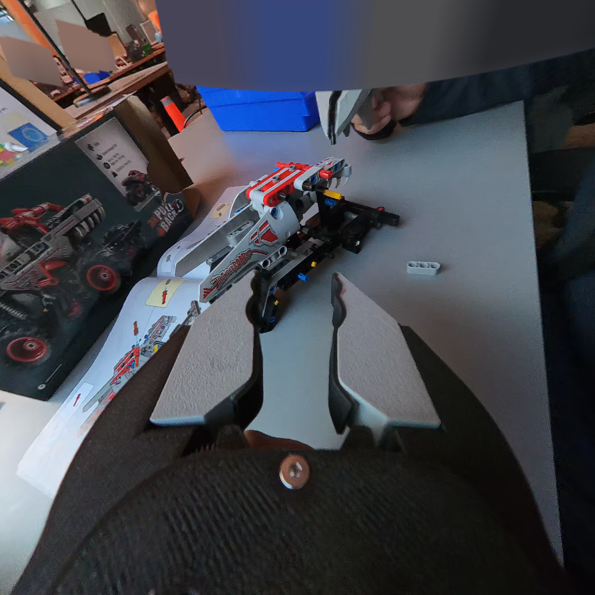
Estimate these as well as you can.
how far away is pixel (573, 264) from the camera in this shot
(in mm) Say it as you would aloud. -> one hundred ninety-one millimetres
From where the camera sits, does pixel (23, 219) lie nearer than pixel (129, 224)? Return a boolean. -> true
Out of pixel (320, 443) and pixel (488, 177), which one is the farther away? -> pixel (488, 177)
Pixel (334, 462) is it farther from camera than pixel (120, 336)? Return a boolean. -> false
Can you estimate how far pixel (488, 177) is from pixel (573, 264) (mm)? Say it as you would aloud. -> one hundred thirteen millimetres
